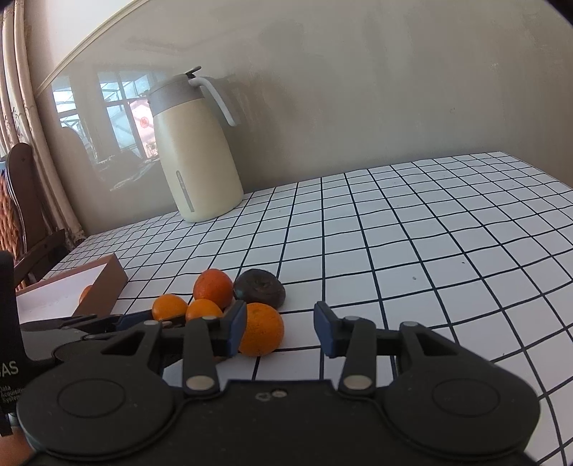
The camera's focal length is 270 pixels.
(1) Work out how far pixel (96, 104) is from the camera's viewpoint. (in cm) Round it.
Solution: 51
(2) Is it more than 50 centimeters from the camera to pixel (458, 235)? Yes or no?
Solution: no
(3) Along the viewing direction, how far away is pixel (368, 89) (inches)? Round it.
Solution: 17
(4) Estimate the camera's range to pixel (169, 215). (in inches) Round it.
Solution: 23
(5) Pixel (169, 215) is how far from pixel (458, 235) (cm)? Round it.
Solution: 57
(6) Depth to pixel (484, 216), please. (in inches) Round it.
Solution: 10
